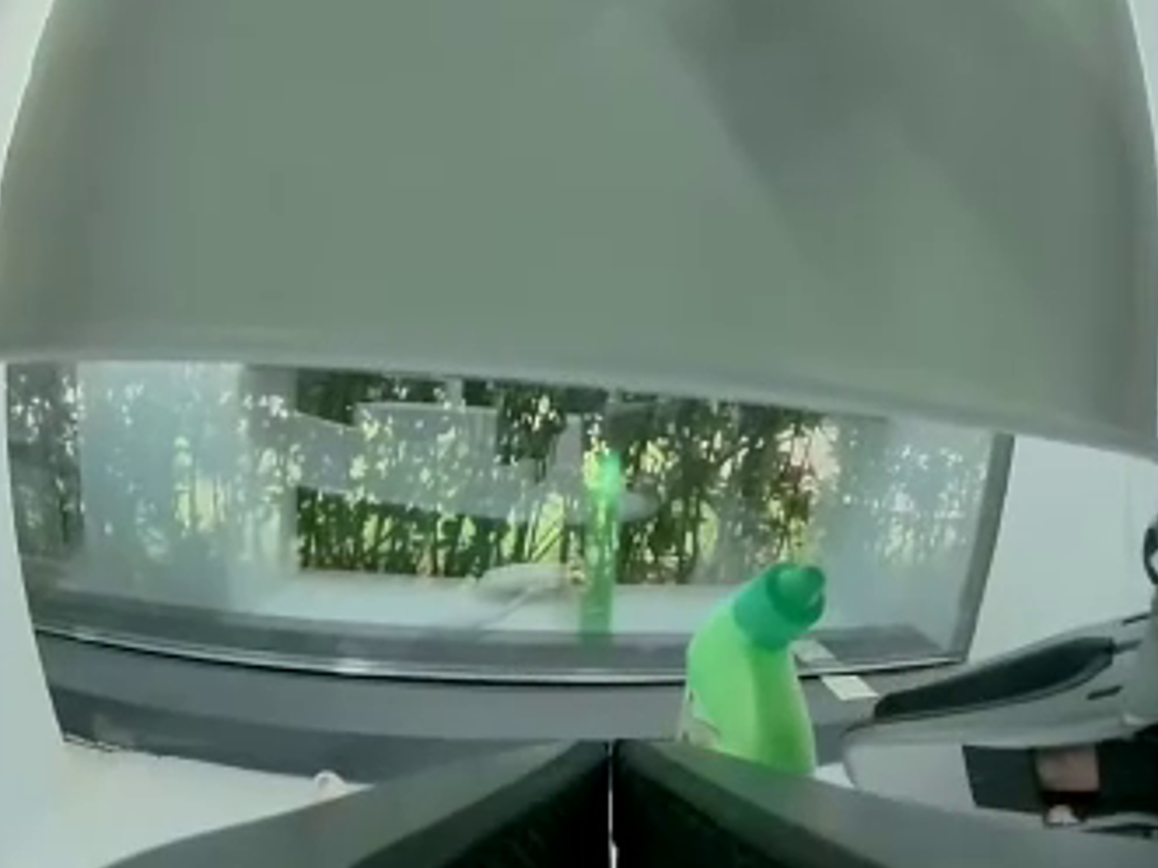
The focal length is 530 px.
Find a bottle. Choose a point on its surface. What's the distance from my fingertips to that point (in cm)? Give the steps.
Where the fingertips would meet: pixel (645, 729), depth ≈ 11.0 cm
Bottle: pixel (757, 680), depth ≈ 21.7 cm
Ahead = object depth - fingertip depth = 21.7 - 11.0 = 10.7 cm
Right of the fingertips ≈ 5.6 cm
Down from the fingertips ≈ 3.1 cm
Distance = √(ahead² + right² + down²) = √(10.7² + 5.6² + 3.1²) = 12.5 cm
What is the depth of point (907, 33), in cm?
22.8
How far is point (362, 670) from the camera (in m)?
0.419
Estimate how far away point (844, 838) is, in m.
0.064
